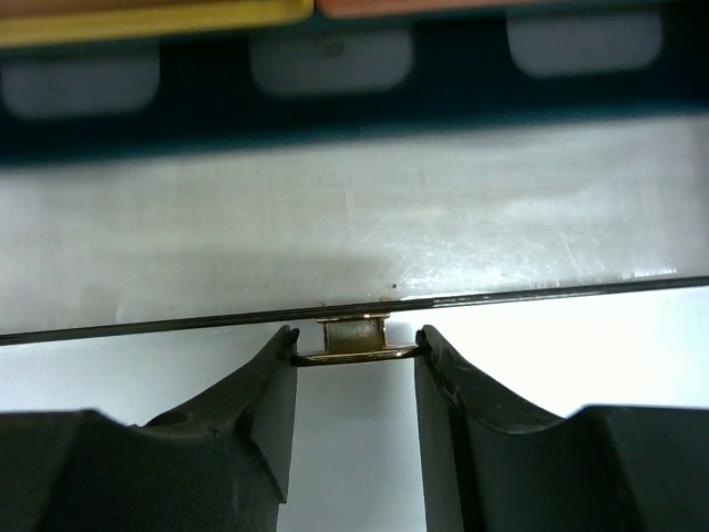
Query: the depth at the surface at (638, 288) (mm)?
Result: 176
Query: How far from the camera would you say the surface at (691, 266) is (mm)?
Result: 176
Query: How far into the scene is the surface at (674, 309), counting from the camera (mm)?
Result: 175
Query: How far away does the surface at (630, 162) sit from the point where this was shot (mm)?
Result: 181
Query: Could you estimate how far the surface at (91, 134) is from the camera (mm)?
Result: 185
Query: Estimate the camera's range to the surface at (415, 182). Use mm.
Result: 182
